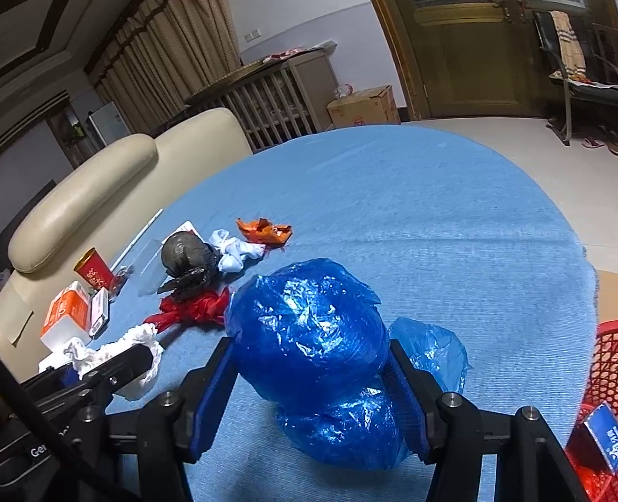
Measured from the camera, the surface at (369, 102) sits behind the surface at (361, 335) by 1811 mm.
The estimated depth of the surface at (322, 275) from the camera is 108 mm.
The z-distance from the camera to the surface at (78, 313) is 381 mm.
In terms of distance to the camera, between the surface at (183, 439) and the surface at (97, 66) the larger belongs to the surface at (97, 66).
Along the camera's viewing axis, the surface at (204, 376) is 80 mm out.
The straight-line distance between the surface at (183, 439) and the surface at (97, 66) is 4905 mm.
